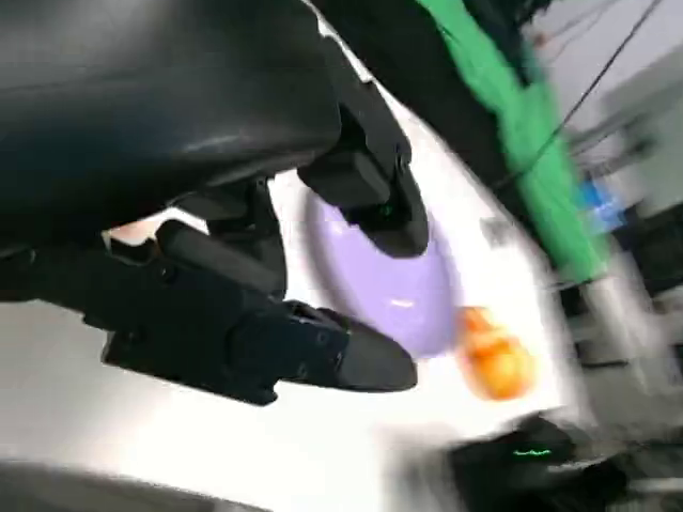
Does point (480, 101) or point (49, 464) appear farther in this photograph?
point (480, 101)

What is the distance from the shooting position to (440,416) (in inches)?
14.57

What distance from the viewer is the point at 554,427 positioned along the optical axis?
27.5 cm

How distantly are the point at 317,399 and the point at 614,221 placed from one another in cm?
110.9

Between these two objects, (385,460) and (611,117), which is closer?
(385,460)

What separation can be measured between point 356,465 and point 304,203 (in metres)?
0.198

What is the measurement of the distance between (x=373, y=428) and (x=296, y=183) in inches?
7.83

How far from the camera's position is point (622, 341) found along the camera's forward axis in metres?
0.975

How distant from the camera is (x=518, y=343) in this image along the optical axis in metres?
0.455

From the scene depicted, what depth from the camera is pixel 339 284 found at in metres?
0.315

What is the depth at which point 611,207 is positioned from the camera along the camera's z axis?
1.087m

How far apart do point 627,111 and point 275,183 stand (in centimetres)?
121.6

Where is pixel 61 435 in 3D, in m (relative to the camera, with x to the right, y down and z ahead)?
(-0.112, 0.072, 0.168)

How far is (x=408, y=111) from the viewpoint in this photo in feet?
2.006

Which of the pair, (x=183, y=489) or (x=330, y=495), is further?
(x=330, y=495)

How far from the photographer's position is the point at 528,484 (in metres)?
0.262

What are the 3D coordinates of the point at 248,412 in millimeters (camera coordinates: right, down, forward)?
(-52, 87, 234)

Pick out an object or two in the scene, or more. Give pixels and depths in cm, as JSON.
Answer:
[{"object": "plate", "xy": [412, 293], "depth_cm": 41.2}]
